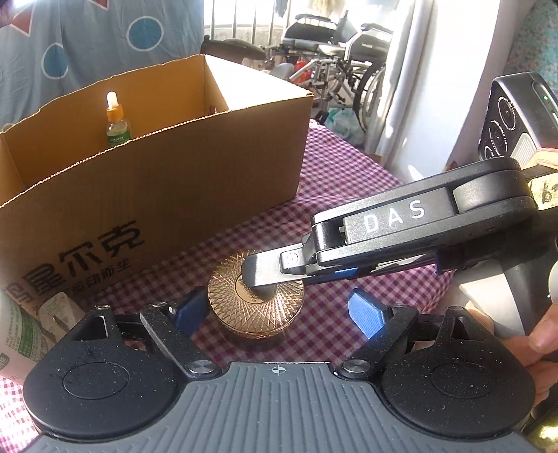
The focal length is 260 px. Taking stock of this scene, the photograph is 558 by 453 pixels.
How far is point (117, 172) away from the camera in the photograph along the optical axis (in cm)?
12.1

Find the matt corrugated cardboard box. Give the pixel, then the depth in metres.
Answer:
(167, 181), 0.148 metres

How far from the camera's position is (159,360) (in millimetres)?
60

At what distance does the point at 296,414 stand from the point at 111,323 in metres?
0.069

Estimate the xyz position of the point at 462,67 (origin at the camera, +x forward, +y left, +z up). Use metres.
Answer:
(0.627, -0.652, 0.581)

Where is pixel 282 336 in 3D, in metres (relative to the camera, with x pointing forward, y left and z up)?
(0.162, -0.002, -0.070)

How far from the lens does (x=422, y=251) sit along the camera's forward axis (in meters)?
0.082

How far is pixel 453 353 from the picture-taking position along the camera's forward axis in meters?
0.058

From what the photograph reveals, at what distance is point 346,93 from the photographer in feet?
3.557

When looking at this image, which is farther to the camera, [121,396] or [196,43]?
[196,43]

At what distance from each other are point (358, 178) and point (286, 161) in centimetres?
11.8

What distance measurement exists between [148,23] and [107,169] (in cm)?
141.6

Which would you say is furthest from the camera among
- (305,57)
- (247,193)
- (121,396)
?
(305,57)

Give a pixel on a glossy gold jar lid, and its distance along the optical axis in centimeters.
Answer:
(256, 300), 12.4 centimeters

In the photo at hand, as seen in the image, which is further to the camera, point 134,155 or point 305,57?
point 305,57

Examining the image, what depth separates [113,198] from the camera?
0.425ft

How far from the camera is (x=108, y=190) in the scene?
124 millimetres

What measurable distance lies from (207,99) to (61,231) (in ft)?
0.860

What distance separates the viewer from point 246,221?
227 mm
